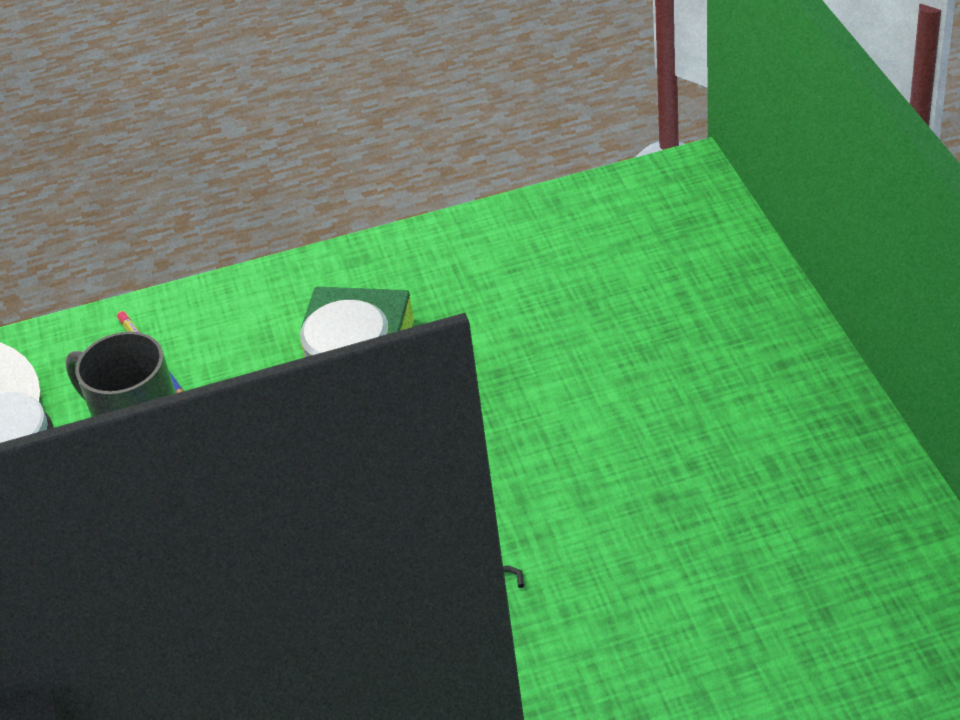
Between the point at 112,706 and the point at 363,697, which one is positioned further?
the point at 363,697

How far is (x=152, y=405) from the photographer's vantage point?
882 millimetres

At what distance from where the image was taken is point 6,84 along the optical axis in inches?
141.06

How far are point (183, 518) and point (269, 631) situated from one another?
0.118 meters

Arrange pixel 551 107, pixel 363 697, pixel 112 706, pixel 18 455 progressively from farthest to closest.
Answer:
pixel 551 107 > pixel 363 697 > pixel 112 706 > pixel 18 455

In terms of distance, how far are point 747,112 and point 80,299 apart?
5.722 feet

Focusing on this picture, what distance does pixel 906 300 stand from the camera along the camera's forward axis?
138.1 cm

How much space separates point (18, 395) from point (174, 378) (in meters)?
0.173

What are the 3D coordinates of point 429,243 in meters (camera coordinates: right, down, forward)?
(-0.049, -0.113, 1.676)

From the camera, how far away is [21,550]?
0.919 meters

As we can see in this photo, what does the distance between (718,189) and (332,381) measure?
0.865m

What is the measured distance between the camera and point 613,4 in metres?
3.579

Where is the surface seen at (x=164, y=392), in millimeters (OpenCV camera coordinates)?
(-266, 27, 1461)

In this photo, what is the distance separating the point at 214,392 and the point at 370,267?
78.1 centimetres

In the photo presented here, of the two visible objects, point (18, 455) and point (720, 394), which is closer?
point (18, 455)

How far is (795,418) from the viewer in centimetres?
146.8

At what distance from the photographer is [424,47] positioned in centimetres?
353.3

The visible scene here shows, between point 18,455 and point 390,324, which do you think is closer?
point 18,455

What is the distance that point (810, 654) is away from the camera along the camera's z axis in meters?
1.298

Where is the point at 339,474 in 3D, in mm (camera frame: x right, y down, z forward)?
(-77, 63, 952)

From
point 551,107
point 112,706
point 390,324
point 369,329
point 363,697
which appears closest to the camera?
point 112,706

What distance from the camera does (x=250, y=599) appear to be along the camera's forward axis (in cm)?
99.9

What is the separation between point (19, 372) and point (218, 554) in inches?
26.63
